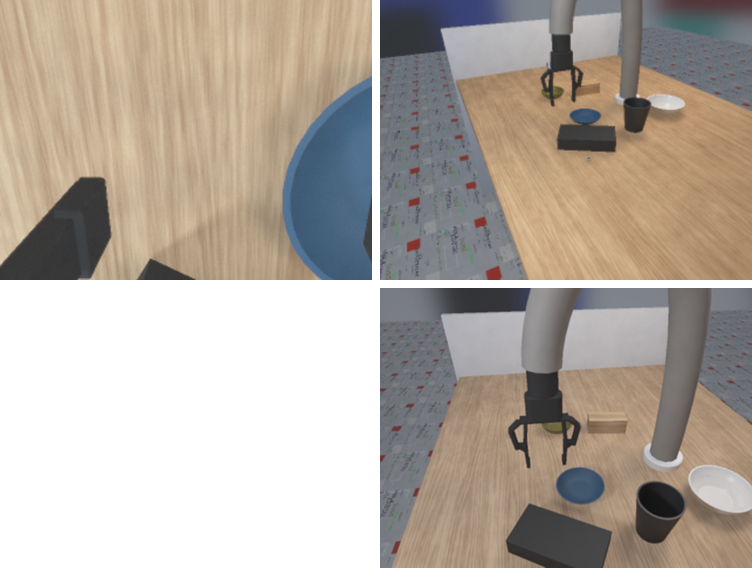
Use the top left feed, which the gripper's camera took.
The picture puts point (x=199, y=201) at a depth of 0.183 m.
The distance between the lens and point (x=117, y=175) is 0.183 m.
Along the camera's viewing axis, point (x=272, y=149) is 0.169 m out.
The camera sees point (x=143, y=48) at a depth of 0.161 m.
